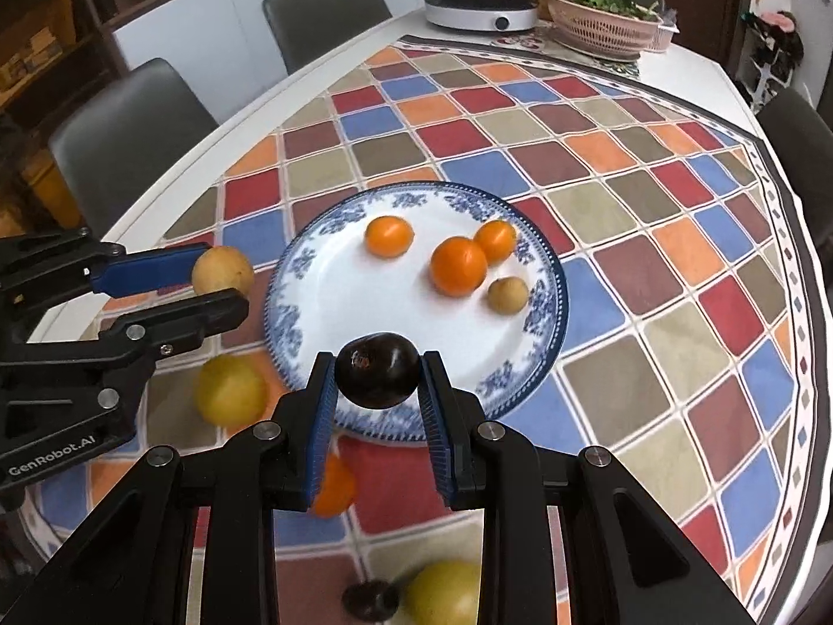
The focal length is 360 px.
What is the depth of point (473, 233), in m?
0.282
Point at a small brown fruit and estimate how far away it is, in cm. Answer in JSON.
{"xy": [508, 296], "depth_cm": 22.5}
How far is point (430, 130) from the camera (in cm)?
39.2
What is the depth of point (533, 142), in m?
0.355
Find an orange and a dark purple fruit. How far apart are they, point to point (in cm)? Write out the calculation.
Orange: at (334, 487), depth ≈ 15.8 cm
Dark purple fruit: at (377, 370), depth ≈ 10.3 cm
Offset across the image ≈ 8.4 cm
Depth offset = 15.8 - 10.3 = 5.5 cm
Straight-line distance = √(offset across the image² + depth offset²) = √(8.4² + 5.5²) = 10.0 cm
